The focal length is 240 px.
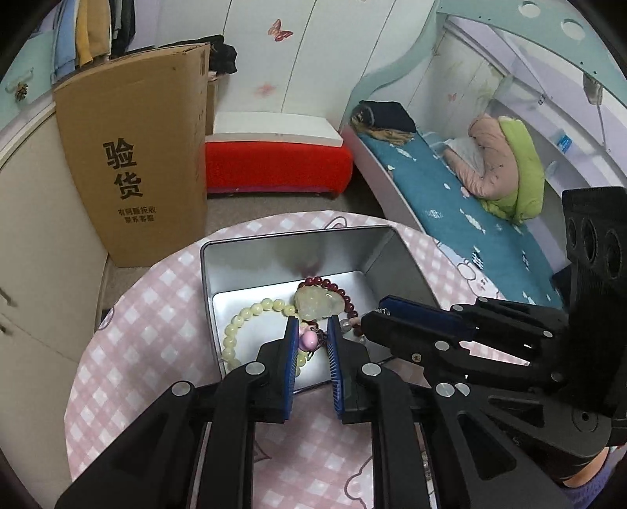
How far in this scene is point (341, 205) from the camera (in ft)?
4.723

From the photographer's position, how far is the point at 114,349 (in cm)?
13.4

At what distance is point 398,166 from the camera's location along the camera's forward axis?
3.454ft

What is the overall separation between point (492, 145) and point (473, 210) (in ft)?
1.486

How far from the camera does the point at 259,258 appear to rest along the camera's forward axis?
16.6 centimetres

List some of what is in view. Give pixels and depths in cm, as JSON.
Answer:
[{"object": "pink bead charm", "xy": [308, 342], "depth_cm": 12.7}, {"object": "pink checked table", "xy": [149, 313], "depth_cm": 16.2}]

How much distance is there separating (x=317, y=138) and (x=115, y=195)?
94.3 cm

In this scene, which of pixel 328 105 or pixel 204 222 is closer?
pixel 204 222

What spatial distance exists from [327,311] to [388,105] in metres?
1.397

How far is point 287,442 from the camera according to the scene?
0.448ft

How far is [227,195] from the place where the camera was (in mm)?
1251

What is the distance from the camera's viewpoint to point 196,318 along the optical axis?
0.569ft

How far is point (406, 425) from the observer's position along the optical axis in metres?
0.052

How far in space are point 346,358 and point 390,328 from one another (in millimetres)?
43

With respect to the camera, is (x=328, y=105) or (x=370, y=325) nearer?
(x=370, y=325)

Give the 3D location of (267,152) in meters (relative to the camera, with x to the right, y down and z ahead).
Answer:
(-0.220, -0.514, 1.035)

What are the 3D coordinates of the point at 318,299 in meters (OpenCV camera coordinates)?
(0.004, 0.031, 0.199)

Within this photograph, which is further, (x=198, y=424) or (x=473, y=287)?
(x=473, y=287)
